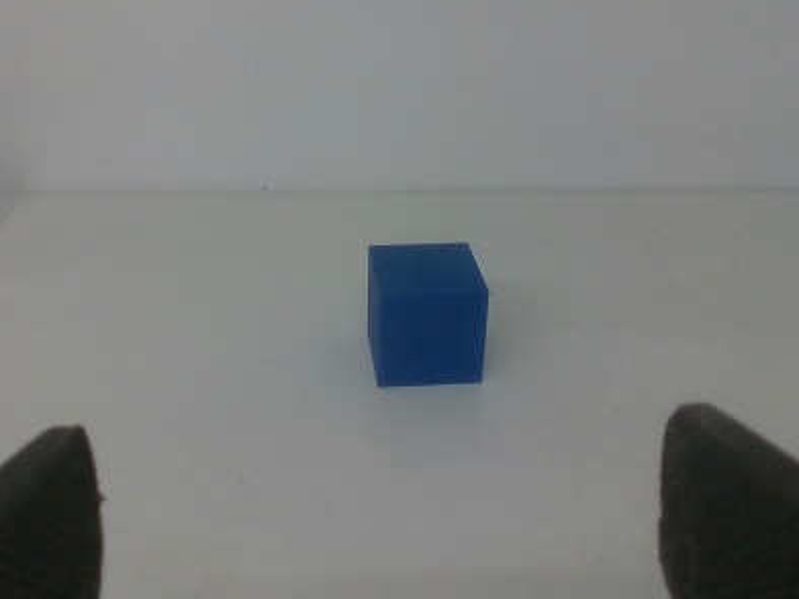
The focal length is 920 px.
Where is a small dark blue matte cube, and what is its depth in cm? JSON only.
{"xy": [428, 291], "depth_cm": 41.1}
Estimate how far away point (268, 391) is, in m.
0.437
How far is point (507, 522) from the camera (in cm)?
35.6
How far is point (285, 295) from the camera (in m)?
0.519
